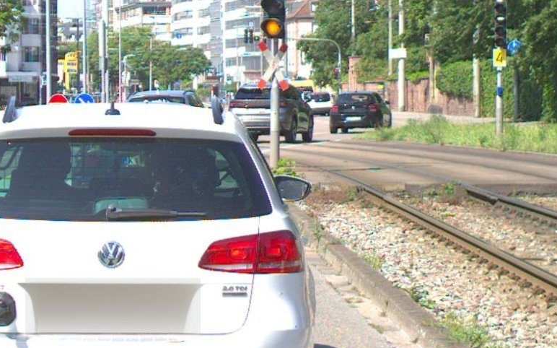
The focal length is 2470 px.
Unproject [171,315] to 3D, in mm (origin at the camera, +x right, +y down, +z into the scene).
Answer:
(-419, 544, 9640)

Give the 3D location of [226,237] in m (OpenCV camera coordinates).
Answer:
(-0.20, 0.24, 9.58)

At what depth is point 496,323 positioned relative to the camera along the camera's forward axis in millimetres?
16025

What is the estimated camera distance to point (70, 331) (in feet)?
31.9

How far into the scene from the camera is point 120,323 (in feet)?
31.7

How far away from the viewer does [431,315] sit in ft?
51.3

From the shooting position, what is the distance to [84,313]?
960 centimetres

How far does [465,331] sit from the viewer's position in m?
14.8

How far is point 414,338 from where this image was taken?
15.4 metres

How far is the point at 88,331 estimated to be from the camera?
972 cm

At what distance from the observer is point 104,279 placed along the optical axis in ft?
32.2
